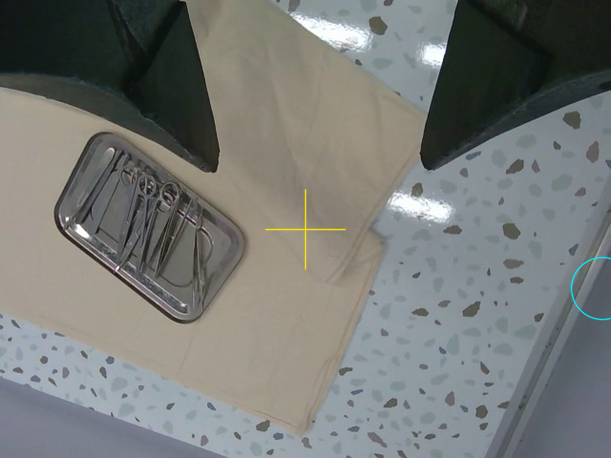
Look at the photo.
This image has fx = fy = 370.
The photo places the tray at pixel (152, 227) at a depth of 48.6 cm.
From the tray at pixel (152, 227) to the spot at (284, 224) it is 17.6 cm.
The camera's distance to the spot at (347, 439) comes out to 50.4 cm.
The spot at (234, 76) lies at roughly 42.8 cm from the camera.
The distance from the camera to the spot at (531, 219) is 40.4 cm.
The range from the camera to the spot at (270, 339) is 49.2 cm.
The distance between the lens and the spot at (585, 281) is 41.0 cm.
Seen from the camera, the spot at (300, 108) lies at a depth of 42.3 cm.
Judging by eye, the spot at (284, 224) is 45.5 cm from the camera.
